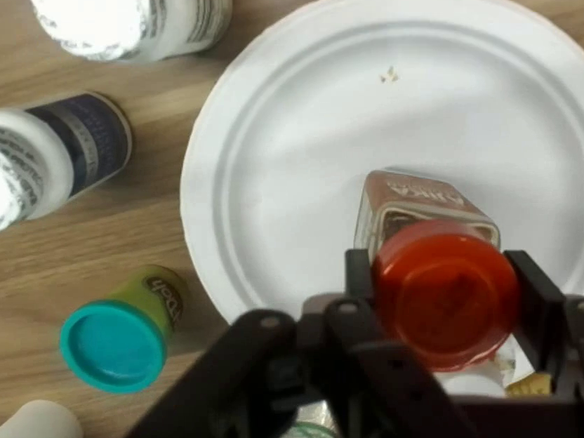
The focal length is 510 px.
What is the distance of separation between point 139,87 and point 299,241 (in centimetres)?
11.1

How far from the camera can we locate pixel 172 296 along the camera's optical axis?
0.287 m

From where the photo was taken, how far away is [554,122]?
0.224 m

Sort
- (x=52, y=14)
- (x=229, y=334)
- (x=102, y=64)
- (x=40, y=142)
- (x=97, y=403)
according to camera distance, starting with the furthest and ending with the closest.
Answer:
(x=97, y=403)
(x=102, y=64)
(x=40, y=142)
(x=52, y=14)
(x=229, y=334)

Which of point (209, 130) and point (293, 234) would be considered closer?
point (209, 130)

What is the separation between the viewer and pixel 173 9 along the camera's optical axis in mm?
178

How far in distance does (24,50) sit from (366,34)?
16.9 cm

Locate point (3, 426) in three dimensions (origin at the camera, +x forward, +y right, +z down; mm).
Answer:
(338, -175, 127)

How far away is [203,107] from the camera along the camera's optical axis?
23.8 centimetres

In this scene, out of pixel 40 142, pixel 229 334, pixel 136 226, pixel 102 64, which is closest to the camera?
pixel 229 334

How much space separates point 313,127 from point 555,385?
0.545 ft

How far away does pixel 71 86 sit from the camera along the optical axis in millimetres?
269

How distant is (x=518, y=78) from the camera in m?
0.219

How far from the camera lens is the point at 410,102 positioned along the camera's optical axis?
240mm

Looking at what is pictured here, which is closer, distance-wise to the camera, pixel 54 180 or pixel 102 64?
pixel 54 180

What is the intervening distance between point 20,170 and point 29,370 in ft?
0.654

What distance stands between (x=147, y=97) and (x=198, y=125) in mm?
41

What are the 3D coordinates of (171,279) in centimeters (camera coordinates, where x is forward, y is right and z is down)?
(29.4, -6.6, 3.4)

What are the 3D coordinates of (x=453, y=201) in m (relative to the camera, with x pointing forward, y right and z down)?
(0.198, 0.064, -0.007)

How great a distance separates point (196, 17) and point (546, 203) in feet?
0.598

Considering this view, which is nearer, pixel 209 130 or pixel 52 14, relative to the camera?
pixel 52 14

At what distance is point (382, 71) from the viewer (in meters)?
0.237

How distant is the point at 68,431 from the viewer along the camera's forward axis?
0.347m
